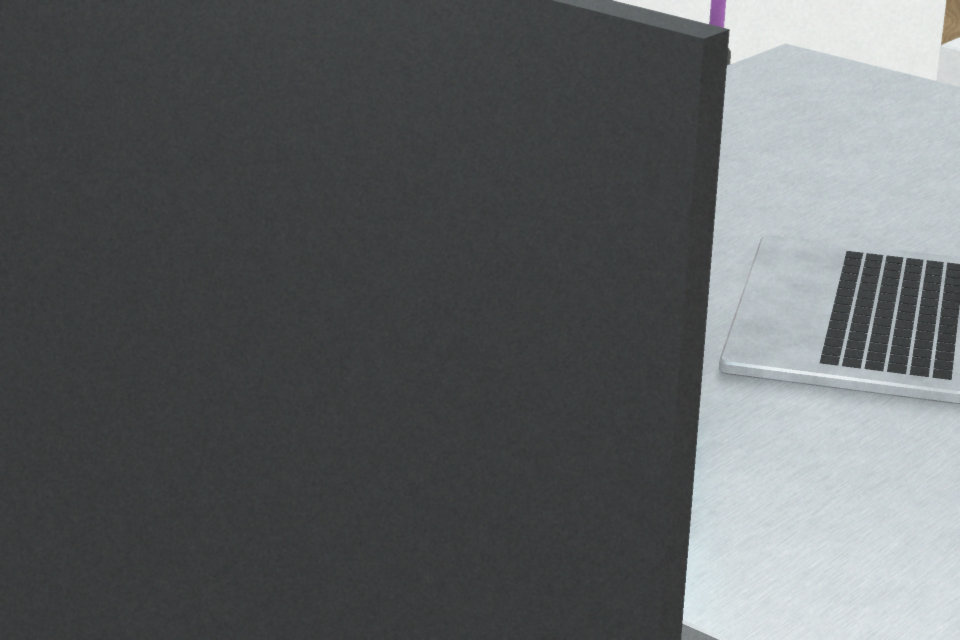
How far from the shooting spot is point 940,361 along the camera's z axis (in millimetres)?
1880

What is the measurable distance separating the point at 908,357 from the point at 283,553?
2.666ft

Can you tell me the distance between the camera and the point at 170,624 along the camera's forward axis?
1328 mm

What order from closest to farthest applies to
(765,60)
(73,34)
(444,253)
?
(444,253) < (73,34) < (765,60)

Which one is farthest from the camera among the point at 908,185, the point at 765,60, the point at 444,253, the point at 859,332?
the point at 765,60

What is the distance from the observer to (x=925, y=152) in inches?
94.89

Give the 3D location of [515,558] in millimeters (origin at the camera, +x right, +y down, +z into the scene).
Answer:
(18, 121, 1116)

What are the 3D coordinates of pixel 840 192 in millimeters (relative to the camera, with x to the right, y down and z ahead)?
(376, -133, 2288)

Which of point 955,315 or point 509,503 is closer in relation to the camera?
point 509,503

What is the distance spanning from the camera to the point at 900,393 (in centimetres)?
184.1

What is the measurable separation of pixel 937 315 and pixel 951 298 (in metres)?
0.042

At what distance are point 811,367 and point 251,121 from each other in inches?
32.83

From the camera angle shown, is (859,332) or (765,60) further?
(765,60)

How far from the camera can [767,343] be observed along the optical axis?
6.252ft

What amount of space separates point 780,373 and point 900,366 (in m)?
0.104

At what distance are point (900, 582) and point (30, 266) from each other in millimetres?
660

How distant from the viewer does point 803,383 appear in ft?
6.100

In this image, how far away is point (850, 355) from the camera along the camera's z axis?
188.6 centimetres

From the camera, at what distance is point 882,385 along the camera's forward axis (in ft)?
6.043

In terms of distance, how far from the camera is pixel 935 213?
2240 millimetres

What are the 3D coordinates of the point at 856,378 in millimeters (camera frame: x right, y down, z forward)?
(317, 49, 1847)

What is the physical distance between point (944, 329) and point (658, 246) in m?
1.004
